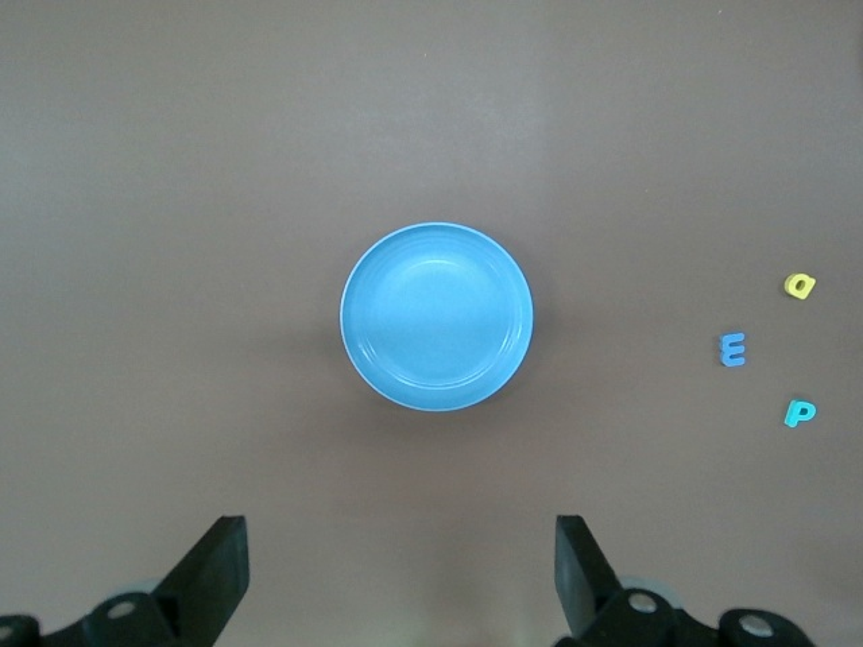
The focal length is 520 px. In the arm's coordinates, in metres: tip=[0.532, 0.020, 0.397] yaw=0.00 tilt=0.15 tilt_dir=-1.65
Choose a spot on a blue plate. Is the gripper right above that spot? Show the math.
Blue plate: at (434, 317)
Going straight down, the gripper lands at: (430, 297)
Gap right in the image: about 0.005 m
Gap up in the image: about -0.021 m
Image right, in the arm's axes = (cos(yaw), sin(yaw)) = (cos(0.00), sin(0.00)) = (1.000, 0.000)
Image up, in the arm's axes = (-sin(yaw), cos(yaw)) = (0.000, 1.000)
Move = gap right * image right + gap up * image up = 0.005 * (1.000, 0.000) + (-0.021) * (0.000, 1.000) = (0.005, -0.021) m
New position = tip + move = (0.532, 0.020) + (0.005, -0.021) = (0.537, -0.001) m
Distance to move = sqrt(0.005^2 + (-0.021)^2) = 0.022 m
Lined up (within 0.02 m)? 0.022 >= 0.02, so no
